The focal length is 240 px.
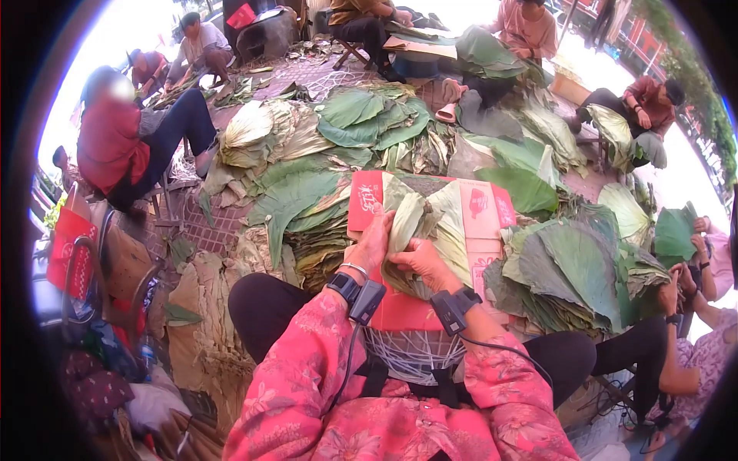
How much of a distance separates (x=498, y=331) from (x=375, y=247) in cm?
25.8

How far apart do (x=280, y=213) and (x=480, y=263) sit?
2.078ft

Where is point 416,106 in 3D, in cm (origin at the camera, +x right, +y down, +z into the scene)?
(11.9, -60.5, 96.3)

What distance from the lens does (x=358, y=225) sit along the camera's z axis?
1.815 feet

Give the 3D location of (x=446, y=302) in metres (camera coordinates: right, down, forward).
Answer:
(0.083, 0.096, 0.333)

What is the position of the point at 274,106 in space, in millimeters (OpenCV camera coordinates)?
(-543, -615, 882)

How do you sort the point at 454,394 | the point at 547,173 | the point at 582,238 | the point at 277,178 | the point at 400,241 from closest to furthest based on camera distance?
1. the point at 454,394
2. the point at 400,241
3. the point at 582,238
4. the point at 547,173
5. the point at 277,178

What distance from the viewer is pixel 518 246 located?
52.9cm

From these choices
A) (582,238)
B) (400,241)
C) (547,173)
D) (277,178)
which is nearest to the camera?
(400,241)

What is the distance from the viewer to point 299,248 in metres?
0.655

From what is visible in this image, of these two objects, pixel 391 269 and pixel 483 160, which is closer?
pixel 391 269

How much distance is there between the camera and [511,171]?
71.3cm

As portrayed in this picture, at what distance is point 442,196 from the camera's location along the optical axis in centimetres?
57.1

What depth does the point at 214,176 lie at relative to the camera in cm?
87.6

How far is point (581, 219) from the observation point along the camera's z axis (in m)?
0.765

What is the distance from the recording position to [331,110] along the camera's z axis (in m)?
1.021

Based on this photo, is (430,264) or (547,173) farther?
(547,173)

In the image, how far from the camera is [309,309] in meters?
0.321

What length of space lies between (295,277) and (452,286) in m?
0.442

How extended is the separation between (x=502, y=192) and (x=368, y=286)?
1.700ft

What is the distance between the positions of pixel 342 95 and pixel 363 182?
78.6cm

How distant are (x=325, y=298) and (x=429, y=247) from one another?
206mm

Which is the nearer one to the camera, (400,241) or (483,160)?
(400,241)
